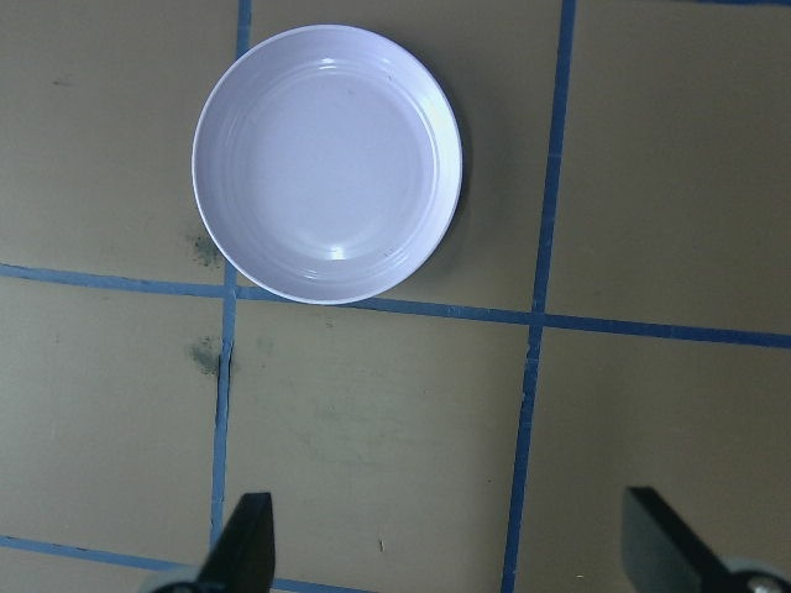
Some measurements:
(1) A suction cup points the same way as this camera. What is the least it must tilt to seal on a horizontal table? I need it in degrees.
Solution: 9 deg.
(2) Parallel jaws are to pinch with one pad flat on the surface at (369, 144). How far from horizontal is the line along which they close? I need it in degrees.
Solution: 90 deg.
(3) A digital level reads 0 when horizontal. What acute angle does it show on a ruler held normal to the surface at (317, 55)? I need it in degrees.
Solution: 51 deg.
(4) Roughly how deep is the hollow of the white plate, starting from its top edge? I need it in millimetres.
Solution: 23 mm.
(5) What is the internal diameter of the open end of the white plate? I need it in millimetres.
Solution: 187 mm.
